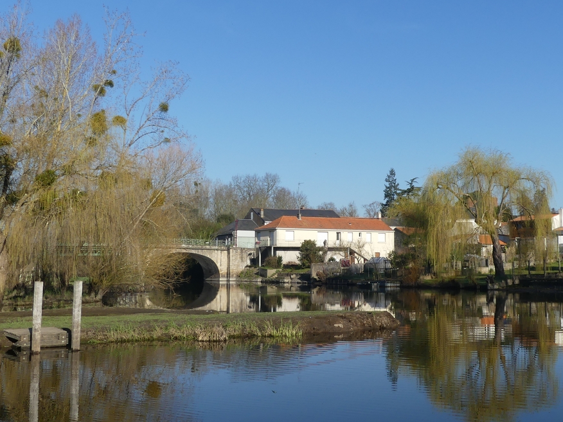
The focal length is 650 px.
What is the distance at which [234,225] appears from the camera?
252ft

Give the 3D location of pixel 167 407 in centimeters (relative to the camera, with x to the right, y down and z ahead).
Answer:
(-197, 339, 1121)

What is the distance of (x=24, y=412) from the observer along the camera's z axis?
35.2 ft

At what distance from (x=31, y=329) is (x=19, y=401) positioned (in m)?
5.55

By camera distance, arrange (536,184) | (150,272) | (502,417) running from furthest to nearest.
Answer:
(536,184) → (150,272) → (502,417)

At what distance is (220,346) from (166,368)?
3266 mm

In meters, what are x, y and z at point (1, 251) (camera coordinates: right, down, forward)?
(-10.99, 1.59, 25.30)

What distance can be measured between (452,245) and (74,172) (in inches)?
934

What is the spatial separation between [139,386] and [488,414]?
6.49 metres

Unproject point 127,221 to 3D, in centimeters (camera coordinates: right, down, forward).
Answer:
(-676, 45, 2842)

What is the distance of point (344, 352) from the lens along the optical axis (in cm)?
1673

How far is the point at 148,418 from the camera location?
34.6 ft

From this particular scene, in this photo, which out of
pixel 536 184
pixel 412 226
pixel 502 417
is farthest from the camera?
pixel 412 226

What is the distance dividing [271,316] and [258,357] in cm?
526

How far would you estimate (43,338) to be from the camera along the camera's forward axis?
634 inches

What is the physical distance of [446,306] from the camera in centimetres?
3141

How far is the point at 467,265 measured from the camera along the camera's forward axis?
45.2 meters

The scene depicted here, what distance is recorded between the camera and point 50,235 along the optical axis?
26.4 meters

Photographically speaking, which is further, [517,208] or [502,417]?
[517,208]

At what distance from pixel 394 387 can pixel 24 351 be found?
8946 millimetres

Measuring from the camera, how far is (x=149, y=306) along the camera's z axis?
106 feet

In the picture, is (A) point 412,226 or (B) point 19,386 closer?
(B) point 19,386
